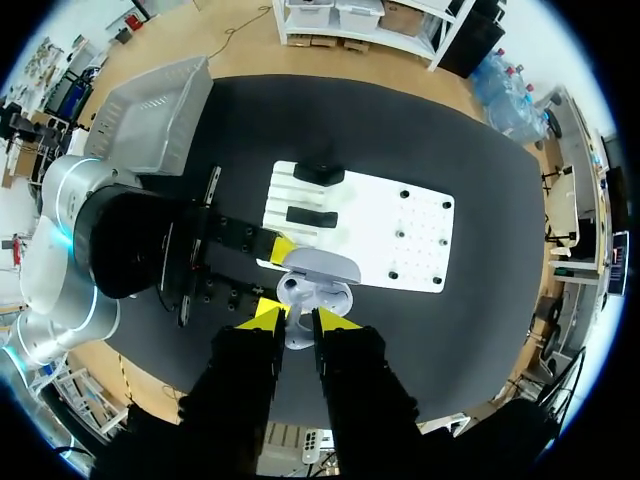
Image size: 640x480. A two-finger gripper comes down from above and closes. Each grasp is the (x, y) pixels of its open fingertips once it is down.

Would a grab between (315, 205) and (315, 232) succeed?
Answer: Yes

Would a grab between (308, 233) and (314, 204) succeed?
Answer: Yes

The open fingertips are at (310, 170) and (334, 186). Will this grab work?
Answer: No

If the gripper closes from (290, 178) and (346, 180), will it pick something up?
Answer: Yes

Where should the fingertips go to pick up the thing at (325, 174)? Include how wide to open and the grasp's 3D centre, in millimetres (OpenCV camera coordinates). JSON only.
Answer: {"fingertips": [[315, 193], [321, 162]], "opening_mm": 48, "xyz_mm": [16, -79, 291]}

